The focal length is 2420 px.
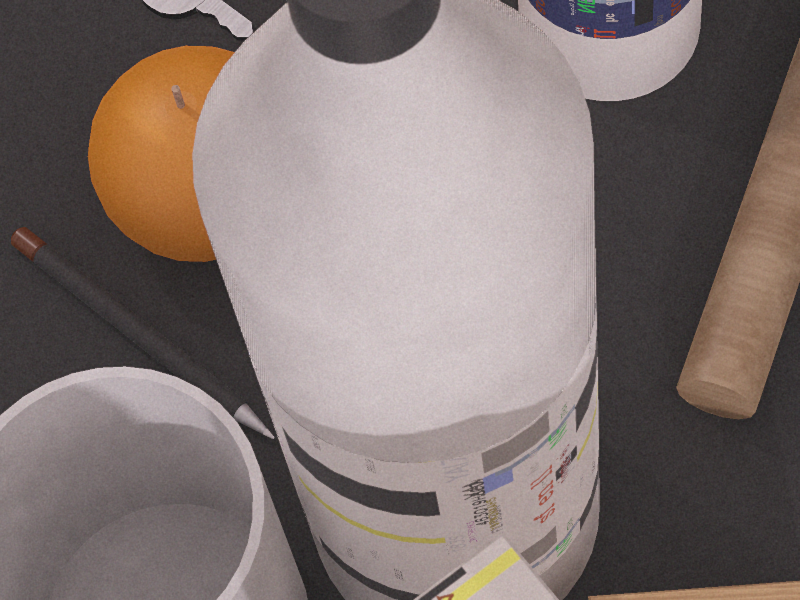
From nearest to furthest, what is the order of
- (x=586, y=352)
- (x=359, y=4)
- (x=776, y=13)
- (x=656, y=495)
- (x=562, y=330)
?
(x=359, y=4) → (x=562, y=330) → (x=586, y=352) → (x=656, y=495) → (x=776, y=13)

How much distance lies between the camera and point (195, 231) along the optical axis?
74.1cm

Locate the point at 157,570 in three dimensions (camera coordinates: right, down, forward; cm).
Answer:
(-7.4, 8.2, 73.6)

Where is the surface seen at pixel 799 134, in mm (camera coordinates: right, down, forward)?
(125, -52, 756)

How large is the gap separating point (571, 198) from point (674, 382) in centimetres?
24.4

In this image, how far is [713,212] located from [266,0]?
17.0 cm

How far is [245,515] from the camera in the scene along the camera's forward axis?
2.398ft

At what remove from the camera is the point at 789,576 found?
28.47 inches

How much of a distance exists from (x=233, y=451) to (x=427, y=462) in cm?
9.8

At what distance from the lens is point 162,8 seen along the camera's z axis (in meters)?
0.820

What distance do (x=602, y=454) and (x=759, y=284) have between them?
0.232 feet

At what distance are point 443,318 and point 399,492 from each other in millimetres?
102

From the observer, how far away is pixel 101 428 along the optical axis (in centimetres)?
68.4

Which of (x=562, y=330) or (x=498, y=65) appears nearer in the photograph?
(x=498, y=65)

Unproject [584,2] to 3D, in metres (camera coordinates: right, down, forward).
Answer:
(0.056, -0.091, 0.741)

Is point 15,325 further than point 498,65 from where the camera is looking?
Yes

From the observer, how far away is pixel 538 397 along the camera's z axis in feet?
1.885

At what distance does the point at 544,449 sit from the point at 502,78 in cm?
13.9

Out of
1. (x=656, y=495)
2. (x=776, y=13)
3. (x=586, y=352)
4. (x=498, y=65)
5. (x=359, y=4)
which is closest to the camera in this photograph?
(x=359, y=4)

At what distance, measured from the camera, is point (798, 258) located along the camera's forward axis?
74.4 cm

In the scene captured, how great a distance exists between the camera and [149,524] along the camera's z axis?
74.2 cm

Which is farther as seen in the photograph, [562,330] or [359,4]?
[562,330]

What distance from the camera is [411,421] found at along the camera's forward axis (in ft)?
1.830
